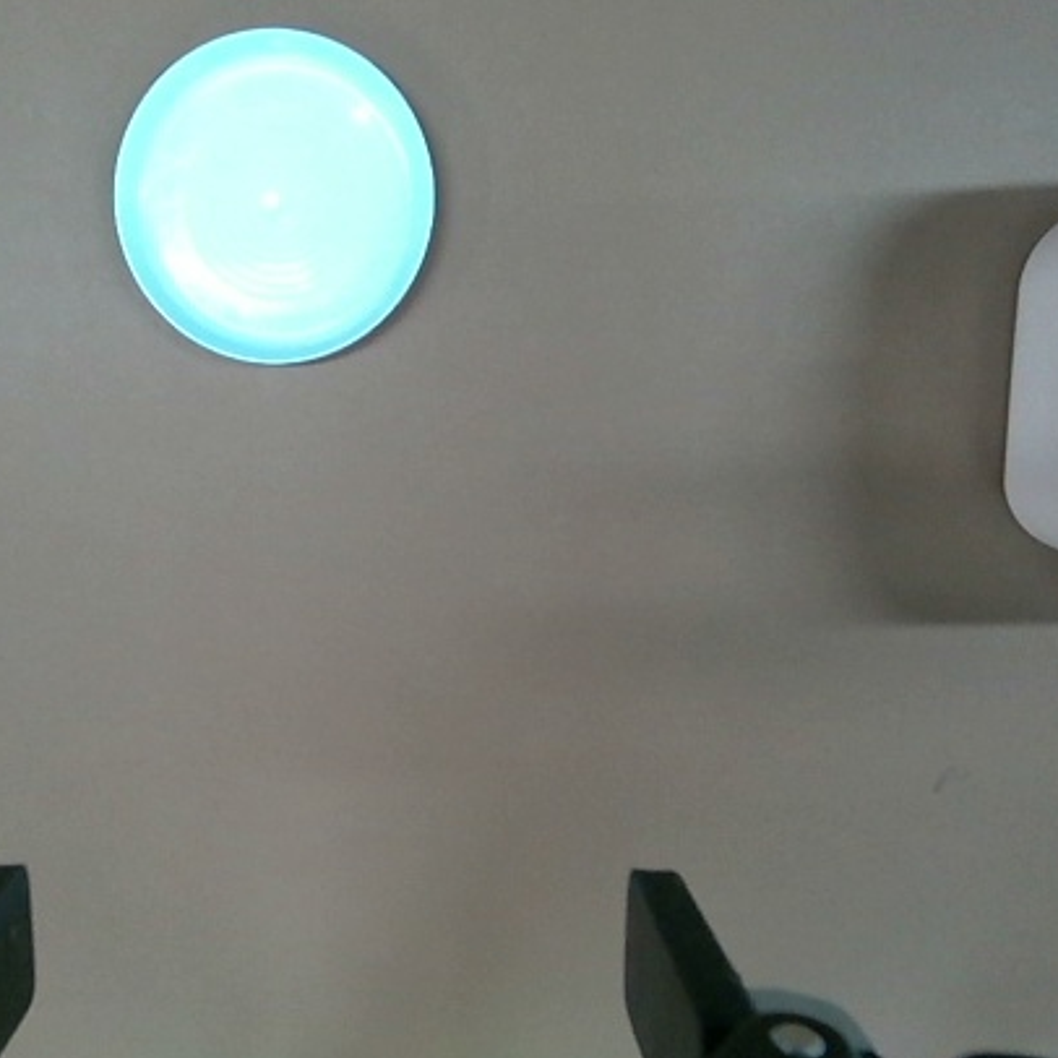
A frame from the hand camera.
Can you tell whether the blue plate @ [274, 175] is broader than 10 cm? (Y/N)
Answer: Y
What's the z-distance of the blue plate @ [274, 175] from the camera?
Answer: 0.585 m
